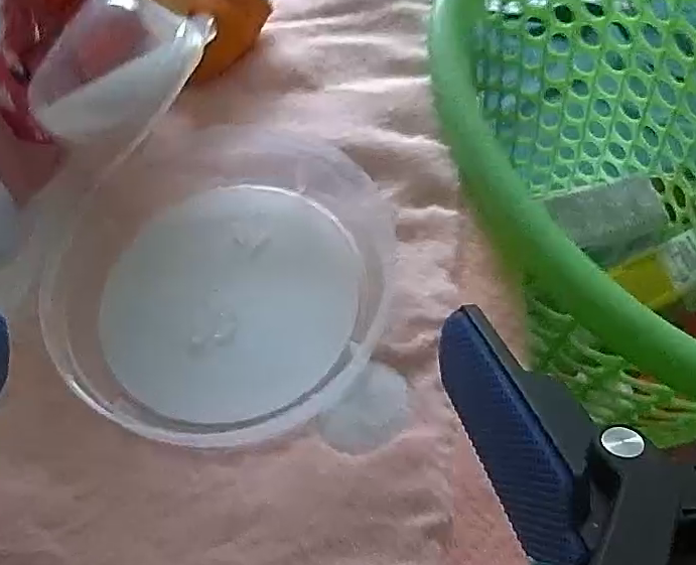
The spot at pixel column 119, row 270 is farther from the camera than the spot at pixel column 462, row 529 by 43 mm.
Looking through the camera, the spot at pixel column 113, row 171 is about 196 mm away.
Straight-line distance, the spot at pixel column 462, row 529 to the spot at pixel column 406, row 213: 88 mm.
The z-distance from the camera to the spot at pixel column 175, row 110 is 210 mm.
